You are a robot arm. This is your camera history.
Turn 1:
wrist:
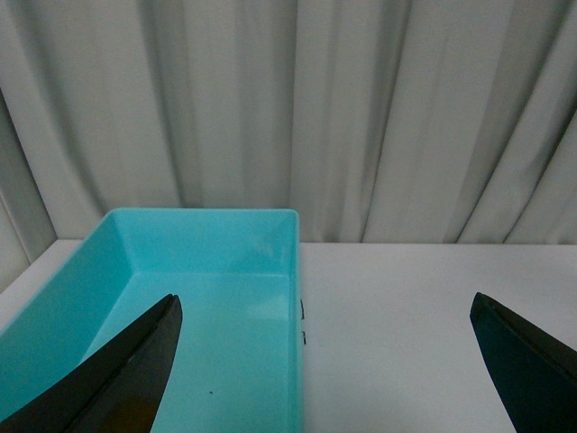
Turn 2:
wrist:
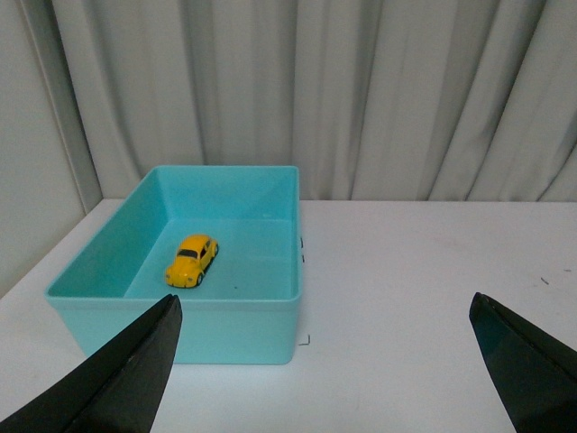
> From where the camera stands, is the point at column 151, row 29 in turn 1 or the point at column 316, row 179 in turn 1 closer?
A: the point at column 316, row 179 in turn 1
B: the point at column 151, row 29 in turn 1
B
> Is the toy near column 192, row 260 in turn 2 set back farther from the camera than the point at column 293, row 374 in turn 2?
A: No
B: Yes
B
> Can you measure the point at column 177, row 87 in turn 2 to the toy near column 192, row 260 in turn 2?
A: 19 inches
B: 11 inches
B
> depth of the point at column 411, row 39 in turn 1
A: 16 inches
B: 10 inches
A
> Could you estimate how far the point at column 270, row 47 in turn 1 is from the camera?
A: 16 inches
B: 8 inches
A
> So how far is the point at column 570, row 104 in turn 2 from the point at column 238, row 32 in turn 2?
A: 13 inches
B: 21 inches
B
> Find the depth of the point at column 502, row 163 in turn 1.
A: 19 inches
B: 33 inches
A
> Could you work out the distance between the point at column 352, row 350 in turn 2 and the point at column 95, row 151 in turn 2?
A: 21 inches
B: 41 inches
A
